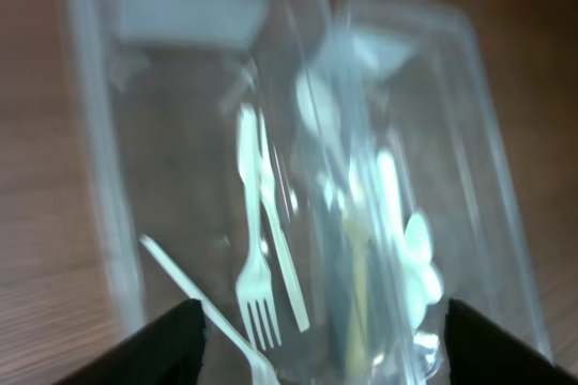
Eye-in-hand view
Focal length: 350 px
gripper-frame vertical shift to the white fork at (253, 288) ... Down 98 millimeters.
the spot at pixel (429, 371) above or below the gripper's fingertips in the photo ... Below.
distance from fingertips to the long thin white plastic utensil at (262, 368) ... 179 millimeters.
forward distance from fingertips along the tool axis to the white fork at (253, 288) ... 123 millimeters.
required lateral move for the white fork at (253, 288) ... Left.
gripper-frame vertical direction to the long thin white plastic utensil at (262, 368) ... Down.
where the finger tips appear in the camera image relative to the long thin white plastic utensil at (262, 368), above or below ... Above.
